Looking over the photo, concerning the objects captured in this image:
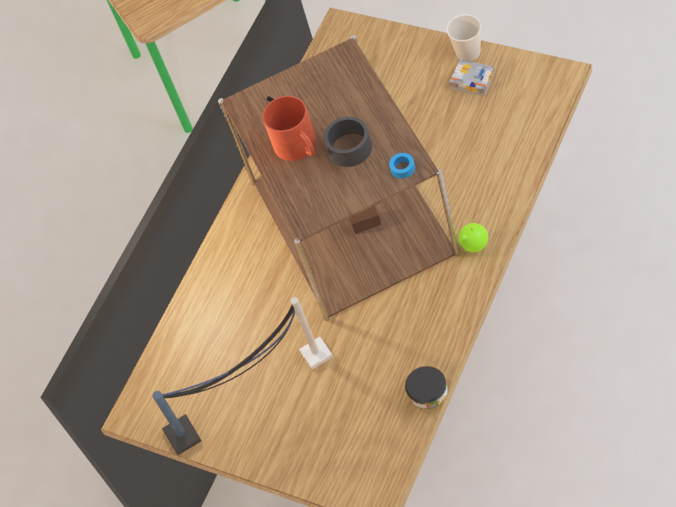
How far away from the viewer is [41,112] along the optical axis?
4.873m

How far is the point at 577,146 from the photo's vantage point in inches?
173.96

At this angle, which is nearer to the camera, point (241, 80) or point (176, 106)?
point (241, 80)

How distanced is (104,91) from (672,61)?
5.856 ft

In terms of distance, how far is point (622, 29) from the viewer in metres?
4.619

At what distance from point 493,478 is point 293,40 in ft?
4.050

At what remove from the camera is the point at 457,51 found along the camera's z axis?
3541mm

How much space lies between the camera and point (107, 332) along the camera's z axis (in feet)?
10.889

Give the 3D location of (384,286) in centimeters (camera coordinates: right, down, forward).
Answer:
(9.9, 7.2, 326.9)

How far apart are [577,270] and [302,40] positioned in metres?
1.017

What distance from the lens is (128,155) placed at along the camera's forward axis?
4714 millimetres

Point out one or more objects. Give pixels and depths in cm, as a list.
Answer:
- mug (289, 128): 315.3 cm
- can (426, 387): 308.9 cm

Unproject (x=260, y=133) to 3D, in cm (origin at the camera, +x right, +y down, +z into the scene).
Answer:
(-16.2, -25.0, 316.4)

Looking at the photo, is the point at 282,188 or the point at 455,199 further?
the point at 455,199

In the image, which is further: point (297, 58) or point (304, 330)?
point (297, 58)

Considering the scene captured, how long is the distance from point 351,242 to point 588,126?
135.8 centimetres

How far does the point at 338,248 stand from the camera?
334.3 centimetres

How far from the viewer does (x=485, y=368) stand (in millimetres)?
4087
